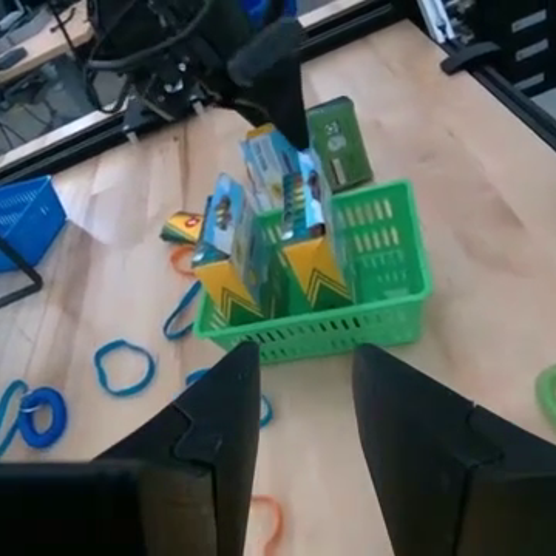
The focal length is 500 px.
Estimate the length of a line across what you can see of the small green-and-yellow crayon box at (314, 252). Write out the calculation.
Actual size ≈ 8.7 cm
Edges: (294, 175), (328, 307)
Size in the image = √((328 - 294)² + (307 - 175)²) = 136 px
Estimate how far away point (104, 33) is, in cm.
38.8
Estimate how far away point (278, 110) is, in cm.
40.9
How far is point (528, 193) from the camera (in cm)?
37.7
